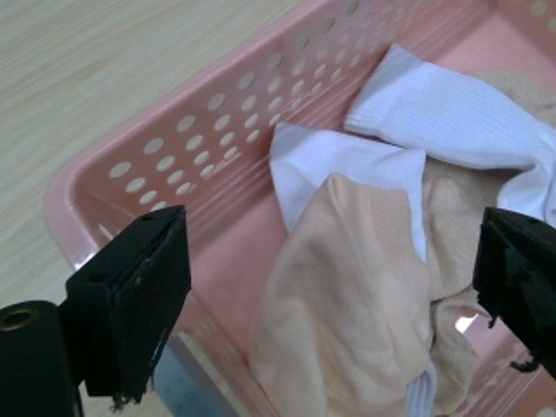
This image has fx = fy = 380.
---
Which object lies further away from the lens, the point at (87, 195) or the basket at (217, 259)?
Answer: the basket at (217, 259)
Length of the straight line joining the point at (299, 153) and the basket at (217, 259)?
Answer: ~7.1 centimetres
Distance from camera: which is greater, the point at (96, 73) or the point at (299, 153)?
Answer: the point at (96, 73)
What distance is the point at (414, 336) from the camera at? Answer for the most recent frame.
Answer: ~16.0 centimetres
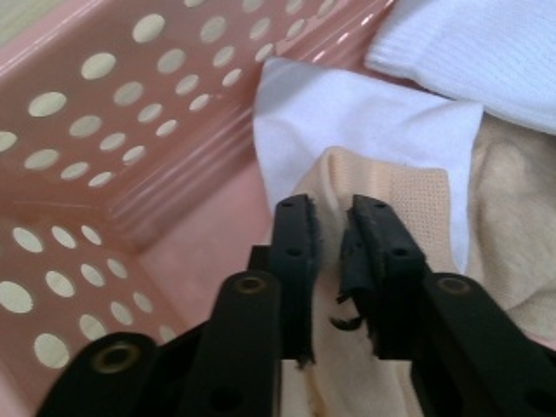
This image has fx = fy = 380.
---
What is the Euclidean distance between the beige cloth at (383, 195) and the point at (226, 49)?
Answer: ~7.0 centimetres
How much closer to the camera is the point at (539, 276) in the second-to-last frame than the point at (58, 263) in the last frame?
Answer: 4.0 centimetres
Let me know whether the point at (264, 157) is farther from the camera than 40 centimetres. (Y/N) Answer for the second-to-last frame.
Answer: N
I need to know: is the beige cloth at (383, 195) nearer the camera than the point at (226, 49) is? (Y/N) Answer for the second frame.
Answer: Y
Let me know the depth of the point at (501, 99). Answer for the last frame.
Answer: ~13.2 centimetres
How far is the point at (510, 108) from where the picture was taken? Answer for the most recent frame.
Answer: ~13.1 centimetres
